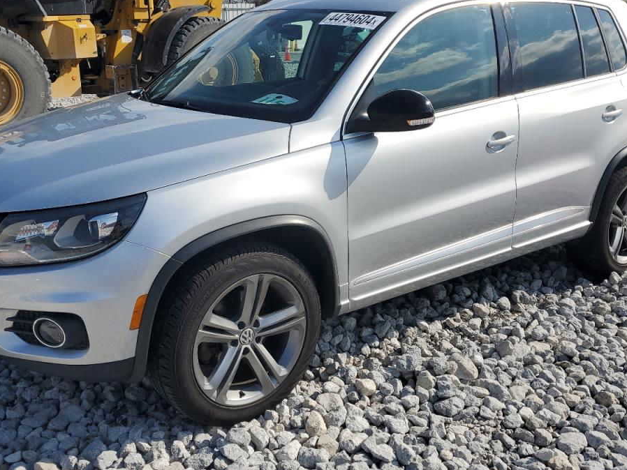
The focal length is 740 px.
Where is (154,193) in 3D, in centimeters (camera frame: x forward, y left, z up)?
(275, 59, 15)

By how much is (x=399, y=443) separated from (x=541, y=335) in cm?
136

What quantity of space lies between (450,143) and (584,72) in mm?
1273

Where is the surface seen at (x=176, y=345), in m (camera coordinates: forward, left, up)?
(2.84, 0.53, -0.42)

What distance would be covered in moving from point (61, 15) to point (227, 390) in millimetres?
7122

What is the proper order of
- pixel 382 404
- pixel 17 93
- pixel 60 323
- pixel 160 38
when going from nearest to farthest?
1. pixel 60 323
2. pixel 382 404
3. pixel 17 93
4. pixel 160 38

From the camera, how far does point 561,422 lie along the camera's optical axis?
3210 millimetres

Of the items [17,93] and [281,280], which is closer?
[281,280]

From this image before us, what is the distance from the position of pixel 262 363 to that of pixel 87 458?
79 cm

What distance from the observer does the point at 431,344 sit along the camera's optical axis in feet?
12.8

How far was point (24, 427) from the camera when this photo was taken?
315cm

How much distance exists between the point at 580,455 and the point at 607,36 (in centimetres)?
267

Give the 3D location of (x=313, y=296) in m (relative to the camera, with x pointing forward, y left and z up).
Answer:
(3.21, 0.00, -0.26)

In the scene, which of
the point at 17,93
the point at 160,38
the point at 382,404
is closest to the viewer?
the point at 382,404

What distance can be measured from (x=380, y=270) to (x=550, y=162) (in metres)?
1.29

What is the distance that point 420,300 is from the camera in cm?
433

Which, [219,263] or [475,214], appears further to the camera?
[475,214]

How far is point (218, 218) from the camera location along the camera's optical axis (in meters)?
2.82

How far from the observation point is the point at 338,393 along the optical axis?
3.44 m

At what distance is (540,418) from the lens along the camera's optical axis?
10.6ft

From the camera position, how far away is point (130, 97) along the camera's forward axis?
13.7 ft

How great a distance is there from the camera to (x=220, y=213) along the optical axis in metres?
2.83
